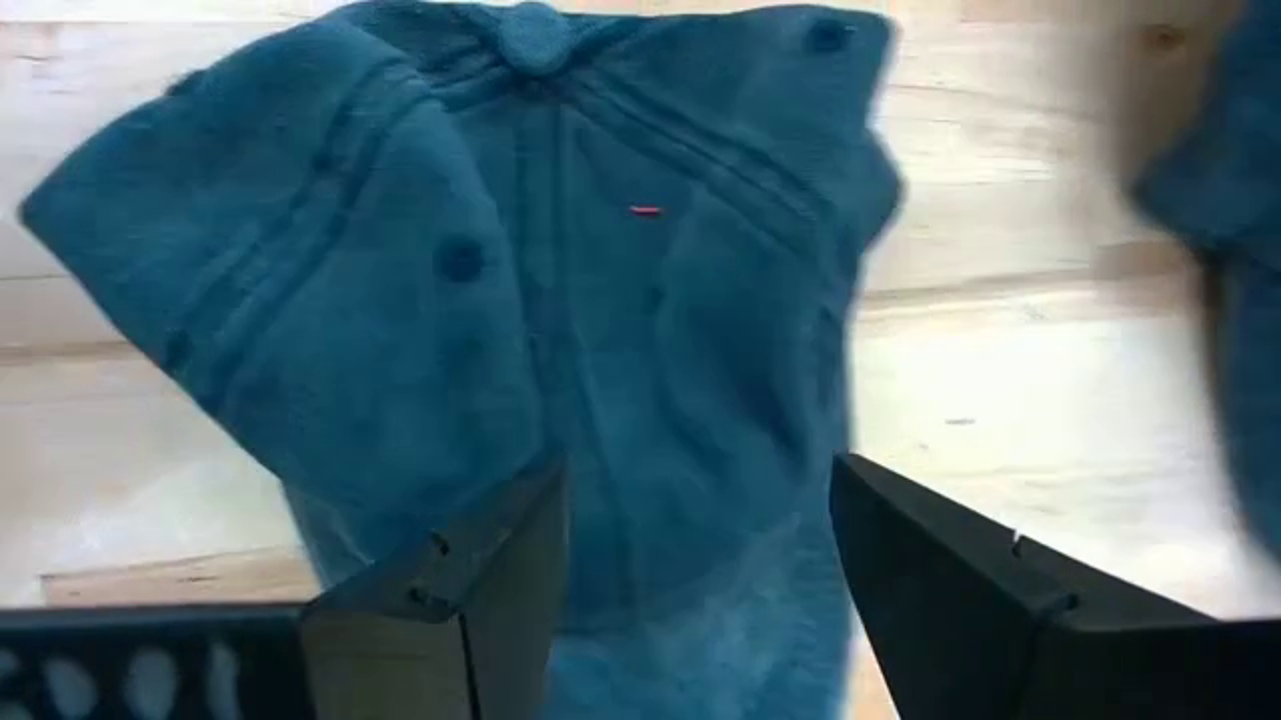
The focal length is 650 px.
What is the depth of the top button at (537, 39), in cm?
15.8
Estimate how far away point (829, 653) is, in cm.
19.0
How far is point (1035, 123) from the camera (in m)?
0.208
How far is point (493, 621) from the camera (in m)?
0.068
